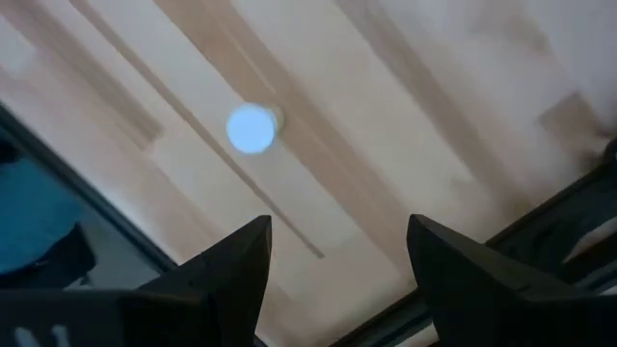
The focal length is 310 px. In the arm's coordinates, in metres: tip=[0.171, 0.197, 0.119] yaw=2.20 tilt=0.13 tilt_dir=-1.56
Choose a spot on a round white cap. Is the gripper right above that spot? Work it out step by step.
Round white cap: at (252, 121)
Going straight down, the gripper lands at: (344, 149)
Gap right in the picture: about -0.052 m
Gap up in the picture: about 0.028 m
Picture right, in the arm's axes = (cos(yaw), sin(yaw)) = (cos(2.20), sin(2.20)) = (-0.589, 0.808)
Picture up, in the arm's axes = (-sin(yaw), cos(yaw)) = (-0.808, -0.589)
Move = gap right * picture right + gap up * picture up = -0.052 * (-0.589, 0.808) + 0.028 * (-0.808, -0.589) = (0.008, -0.059) m
Target = tip + move = (0.171, 0.197) + (0.008, -0.059) = (0.179, 0.138) m
Length of the move = sqrt(0.008^2 + (-0.059)^2) = 0.060 m
Lined up (within 0.02 m)? 0.060 >= 0.02, so no
